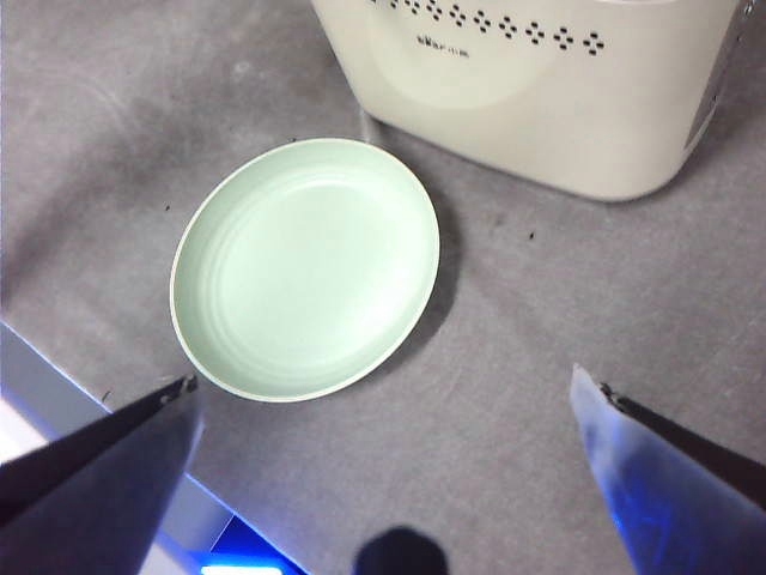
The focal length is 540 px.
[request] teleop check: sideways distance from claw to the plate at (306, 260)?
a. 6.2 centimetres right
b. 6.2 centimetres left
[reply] b
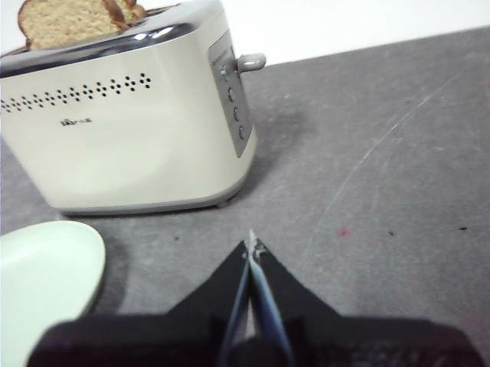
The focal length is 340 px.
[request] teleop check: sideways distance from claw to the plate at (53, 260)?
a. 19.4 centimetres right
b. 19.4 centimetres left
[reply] b
